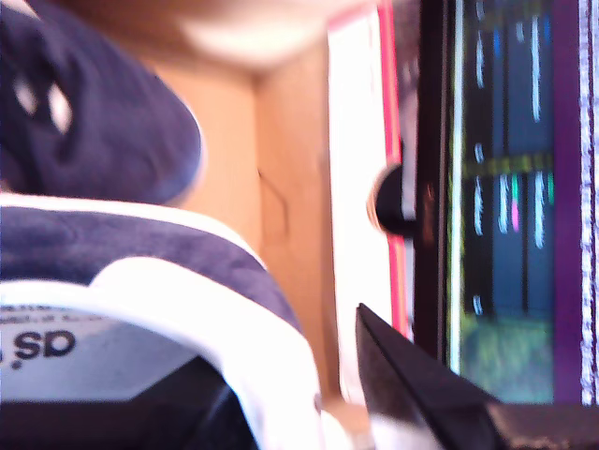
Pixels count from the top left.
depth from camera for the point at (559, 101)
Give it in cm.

20.7

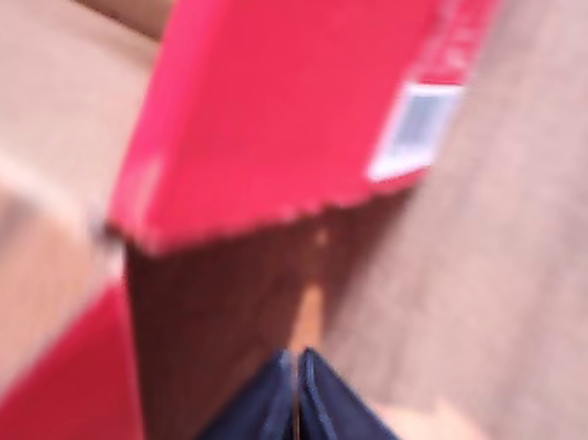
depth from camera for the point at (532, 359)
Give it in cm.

19.1

